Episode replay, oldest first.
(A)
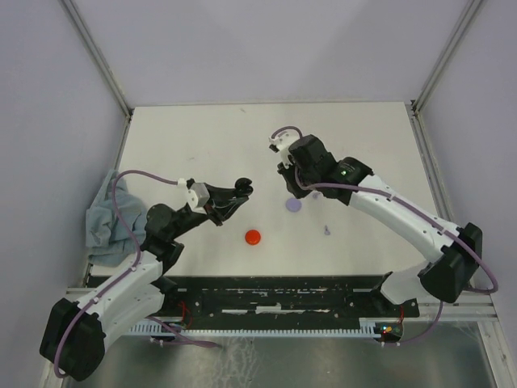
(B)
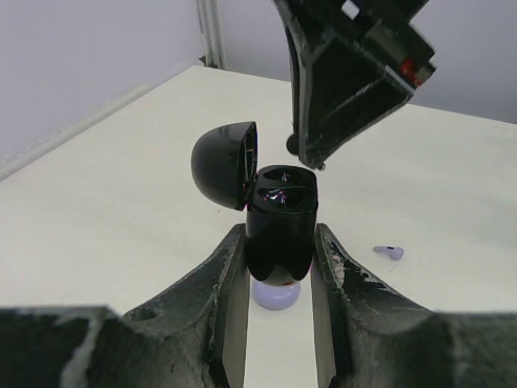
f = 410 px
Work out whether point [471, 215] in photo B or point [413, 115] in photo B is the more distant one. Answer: Point [413, 115] in photo B is the farther one.
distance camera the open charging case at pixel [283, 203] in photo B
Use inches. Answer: I'd estimate 4.8 inches.
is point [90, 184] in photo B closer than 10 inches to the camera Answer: No
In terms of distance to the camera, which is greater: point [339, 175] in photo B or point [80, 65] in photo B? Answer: It would be point [80, 65] in photo B.
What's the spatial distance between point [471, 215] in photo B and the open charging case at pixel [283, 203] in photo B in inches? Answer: They're about 17.8 inches apart.
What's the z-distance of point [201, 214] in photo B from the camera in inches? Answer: 21.1 inches.
